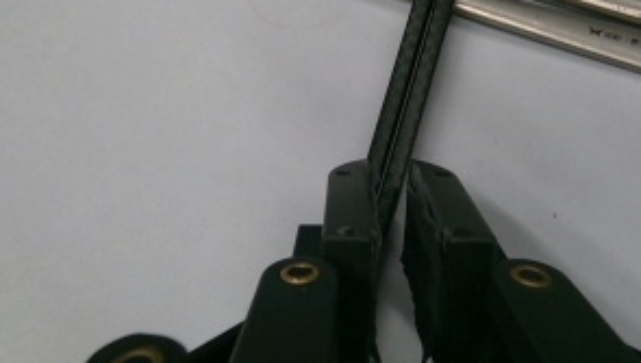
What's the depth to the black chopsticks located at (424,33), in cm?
13.4 centimeters
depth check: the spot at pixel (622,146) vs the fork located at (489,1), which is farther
The fork located at (489,1)
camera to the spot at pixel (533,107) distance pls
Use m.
0.123 meters
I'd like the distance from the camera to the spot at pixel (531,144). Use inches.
4.7 inches
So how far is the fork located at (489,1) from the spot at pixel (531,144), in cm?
4.7 centimeters
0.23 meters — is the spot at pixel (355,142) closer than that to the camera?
Yep
